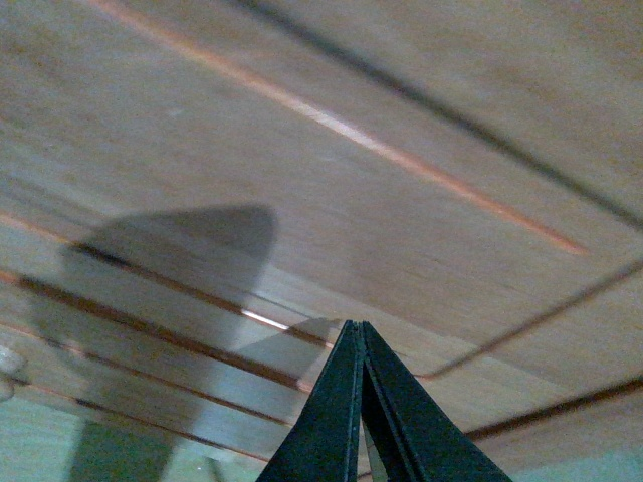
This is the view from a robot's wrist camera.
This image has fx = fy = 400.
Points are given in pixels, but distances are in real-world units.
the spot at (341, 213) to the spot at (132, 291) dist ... 7 cm
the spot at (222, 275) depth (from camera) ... 10 cm
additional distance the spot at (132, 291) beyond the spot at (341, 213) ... 4 cm
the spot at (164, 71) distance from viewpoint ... 6 cm
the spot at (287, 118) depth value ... 7 cm
